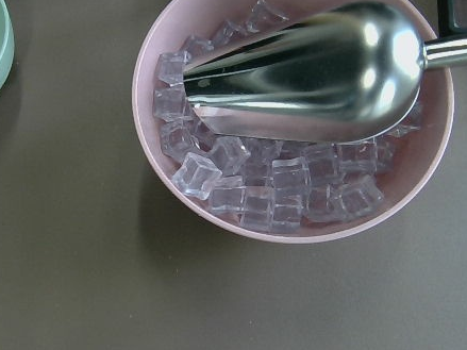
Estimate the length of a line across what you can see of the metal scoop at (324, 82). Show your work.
Physical span ≈ 16.4 cm
Edge pixels: (205, 122), (459, 37)
Apparent span = √((459 - 205)² + (122 - 37)²) = 268 px
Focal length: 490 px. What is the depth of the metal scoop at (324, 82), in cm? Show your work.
Distance from the camera = focal length × physical span / apparent span = 490 × 16.4 / 268 = 30.0 cm
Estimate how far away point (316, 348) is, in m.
0.357
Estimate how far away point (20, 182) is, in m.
0.408
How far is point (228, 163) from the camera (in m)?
0.338
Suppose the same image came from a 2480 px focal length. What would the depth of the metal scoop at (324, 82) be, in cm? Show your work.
Distance from the camera = focal length × physical span / apparent span = 2480 × 16.4 / 268 = 151.8 cm
